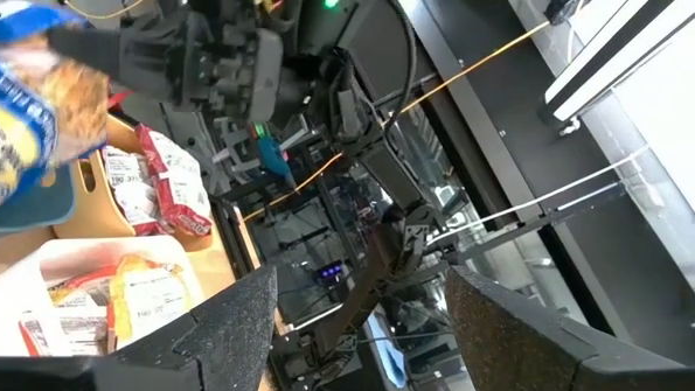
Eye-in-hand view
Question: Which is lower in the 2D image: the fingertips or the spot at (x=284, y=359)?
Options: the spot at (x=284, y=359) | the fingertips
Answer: the spot at (x=284, y=359)

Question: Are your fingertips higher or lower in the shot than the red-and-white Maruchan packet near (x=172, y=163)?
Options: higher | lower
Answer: lower

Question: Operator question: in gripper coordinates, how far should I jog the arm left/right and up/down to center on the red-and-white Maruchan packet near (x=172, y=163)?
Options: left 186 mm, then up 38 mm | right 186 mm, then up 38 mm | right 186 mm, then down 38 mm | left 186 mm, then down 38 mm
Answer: left 186 mm, then down 38 mm

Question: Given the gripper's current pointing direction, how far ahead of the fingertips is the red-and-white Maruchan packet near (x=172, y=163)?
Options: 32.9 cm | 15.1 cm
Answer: 32.9 cm

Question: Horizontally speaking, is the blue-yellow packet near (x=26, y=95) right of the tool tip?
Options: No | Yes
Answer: No

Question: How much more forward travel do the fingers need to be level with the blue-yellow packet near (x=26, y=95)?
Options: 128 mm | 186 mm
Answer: 128 mm

